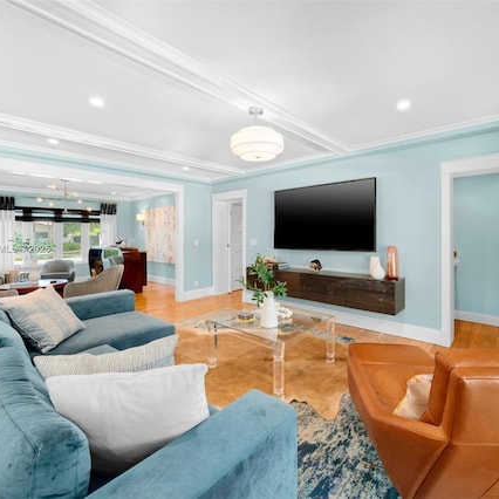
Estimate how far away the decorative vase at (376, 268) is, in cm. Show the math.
Opposite edges: (377, 256), (377, 280)
Actual span ≈ 30.3 cm
Apparent span = 280 − 256 = 24 px
Focal length ≈ 290 px
Distance = focal length × actual span ÷ apparent span = 290 × 30.3 ÷ 24 = 366.1 cm
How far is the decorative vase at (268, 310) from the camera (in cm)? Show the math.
Opposite edges: (269, 292), (269, 328)
Actual span ≈ 32.7 cm
Apparent span = 328 − 292 = 36 px
Distance = focal length × actual span ÷ apparent span = 290 × 32.7 ÷ 36 = 263.4 cm
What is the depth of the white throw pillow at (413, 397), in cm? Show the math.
Opposite edges: (427, 374), (406, 418)
Actual span ≈ 20.6 cm
Apparent span = √((427 − 406)² + (418 − 374)²) = 49 px
Distance = focal length × actual span ÷ apparent span = 290 × 20.6 ÷ 49 = 121.9 cm
